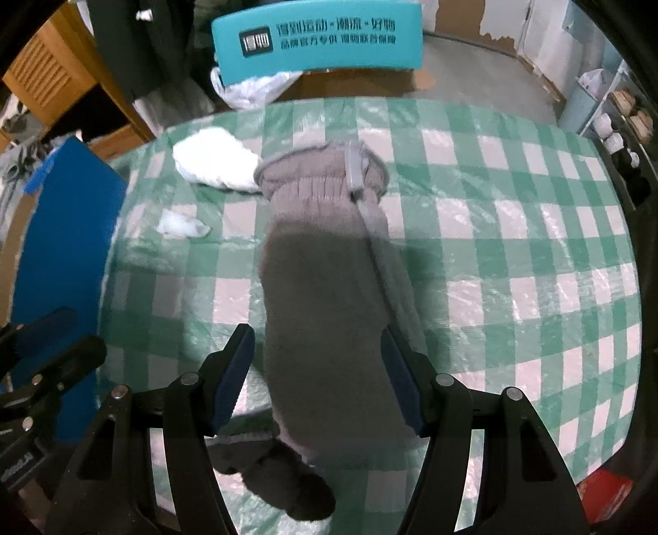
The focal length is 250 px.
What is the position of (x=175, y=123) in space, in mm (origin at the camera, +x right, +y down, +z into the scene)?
(-430, -428, 587)

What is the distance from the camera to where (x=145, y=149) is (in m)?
0.24

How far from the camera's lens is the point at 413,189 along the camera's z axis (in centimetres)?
19.4

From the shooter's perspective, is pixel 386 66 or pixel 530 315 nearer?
pixel 530 315

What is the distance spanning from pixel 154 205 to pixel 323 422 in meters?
0.23

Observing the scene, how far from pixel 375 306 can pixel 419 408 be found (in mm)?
81

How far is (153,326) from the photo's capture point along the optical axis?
17.8cm

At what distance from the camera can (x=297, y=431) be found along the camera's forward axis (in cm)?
12.6

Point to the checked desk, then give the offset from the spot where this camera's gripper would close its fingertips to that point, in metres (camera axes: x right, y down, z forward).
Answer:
(513,246), offset (0.166, -0.053, 0.040)

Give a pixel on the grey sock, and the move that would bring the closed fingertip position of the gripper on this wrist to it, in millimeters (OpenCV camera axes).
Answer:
(329, 263), offset (5, -38, 13)

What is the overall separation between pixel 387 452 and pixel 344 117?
27.7cm

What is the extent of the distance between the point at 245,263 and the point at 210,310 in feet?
0.15

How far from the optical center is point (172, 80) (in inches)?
14.75

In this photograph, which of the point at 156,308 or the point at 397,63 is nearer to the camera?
the point at 156,308

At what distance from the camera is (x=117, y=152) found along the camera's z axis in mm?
645

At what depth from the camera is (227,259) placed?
196 millimetres

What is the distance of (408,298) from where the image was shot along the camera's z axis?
0.15m

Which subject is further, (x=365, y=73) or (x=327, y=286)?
(x=365, y=73)

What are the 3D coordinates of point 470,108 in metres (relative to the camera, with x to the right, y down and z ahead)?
(0.156, -0.162, 0.188)
